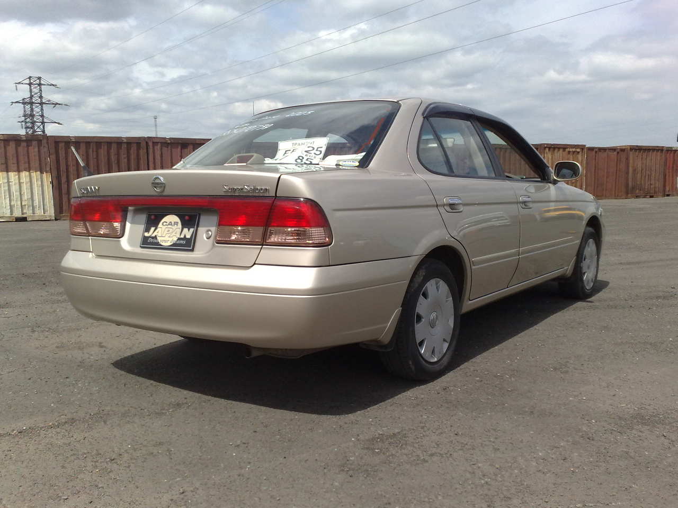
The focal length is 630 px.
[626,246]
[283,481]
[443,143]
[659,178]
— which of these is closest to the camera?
[283,481]

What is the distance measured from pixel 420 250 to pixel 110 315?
1631mm

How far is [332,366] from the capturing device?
3.75m

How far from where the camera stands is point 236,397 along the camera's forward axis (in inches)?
128

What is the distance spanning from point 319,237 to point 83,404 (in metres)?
1.52

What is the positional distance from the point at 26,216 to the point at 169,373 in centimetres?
1403

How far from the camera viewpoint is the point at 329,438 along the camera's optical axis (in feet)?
8.95

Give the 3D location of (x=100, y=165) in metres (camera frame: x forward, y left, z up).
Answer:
(16.34, 6.24, 2.32)

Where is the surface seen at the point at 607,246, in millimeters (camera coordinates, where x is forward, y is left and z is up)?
(9727, -4172, 119)

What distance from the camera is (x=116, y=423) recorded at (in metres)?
2.90

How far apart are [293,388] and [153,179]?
4.30 feet

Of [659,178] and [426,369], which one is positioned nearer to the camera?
[426,369]

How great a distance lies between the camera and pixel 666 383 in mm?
3438

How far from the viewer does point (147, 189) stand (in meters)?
3.08

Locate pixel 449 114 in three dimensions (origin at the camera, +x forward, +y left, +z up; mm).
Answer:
(3988, -708, 890)

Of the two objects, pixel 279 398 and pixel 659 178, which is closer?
pixel 279 398

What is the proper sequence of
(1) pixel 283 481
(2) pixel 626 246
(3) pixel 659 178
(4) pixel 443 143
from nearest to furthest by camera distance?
(1) pixel 283 481, (4) pixel 443 143, (2) pixel 626 246, (3) pixel 659 178

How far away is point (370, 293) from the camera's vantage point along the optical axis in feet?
9.56

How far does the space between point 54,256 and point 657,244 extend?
29.3 ft

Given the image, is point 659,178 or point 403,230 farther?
point 659,178

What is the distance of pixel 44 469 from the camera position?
2439 millimetres

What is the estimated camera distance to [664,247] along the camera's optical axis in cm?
940

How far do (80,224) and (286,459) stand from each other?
5.90 feet
